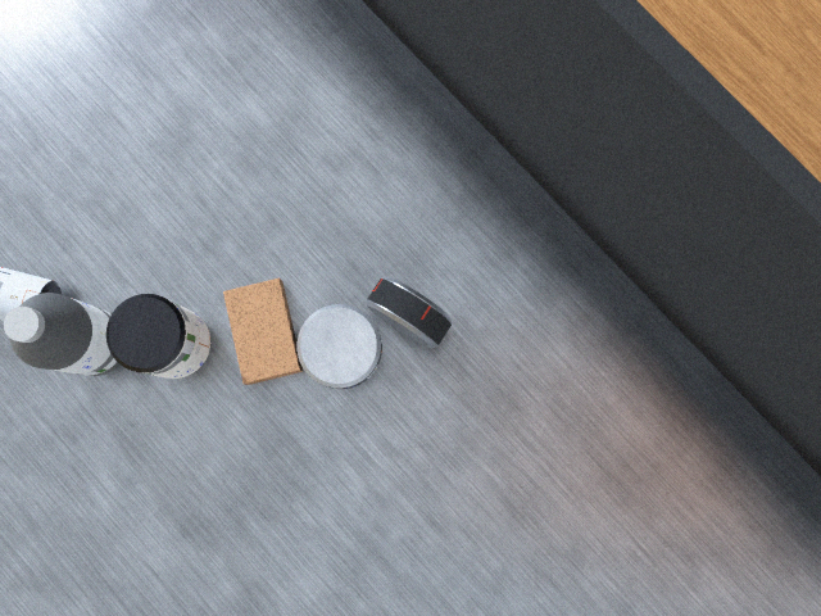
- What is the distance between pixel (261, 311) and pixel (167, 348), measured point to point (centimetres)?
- Roughly 11.9 cm
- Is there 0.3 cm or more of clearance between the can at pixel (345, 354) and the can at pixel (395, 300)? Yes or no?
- Yes
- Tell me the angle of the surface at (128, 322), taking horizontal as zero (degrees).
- Roughly 0 degrees
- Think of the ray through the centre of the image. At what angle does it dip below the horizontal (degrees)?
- Roughly 83 degrees
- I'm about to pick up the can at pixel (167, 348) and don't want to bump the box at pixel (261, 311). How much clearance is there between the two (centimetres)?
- Roughly 2.6 cm
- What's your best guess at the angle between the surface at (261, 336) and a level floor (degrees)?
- Roughly 0 degrees
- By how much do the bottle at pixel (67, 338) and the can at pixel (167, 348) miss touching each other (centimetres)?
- Roughly 1.3 cm
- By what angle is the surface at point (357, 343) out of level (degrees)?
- Roughly 0 degrees
